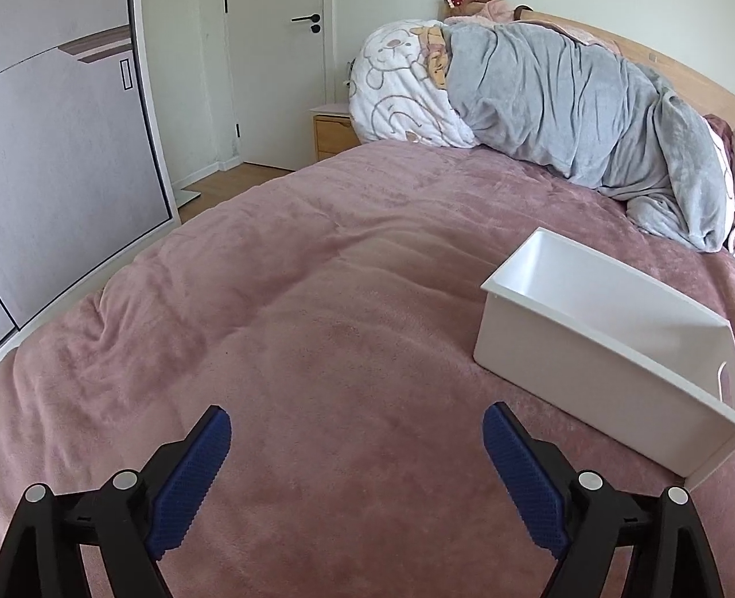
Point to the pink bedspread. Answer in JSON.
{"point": [293, 291]}
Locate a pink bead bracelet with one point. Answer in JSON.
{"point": null}
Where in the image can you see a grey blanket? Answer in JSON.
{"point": [580, 113]}
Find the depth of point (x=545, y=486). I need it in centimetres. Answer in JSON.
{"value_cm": 7}
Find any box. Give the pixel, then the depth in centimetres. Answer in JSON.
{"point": [580, 371], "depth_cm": 26}
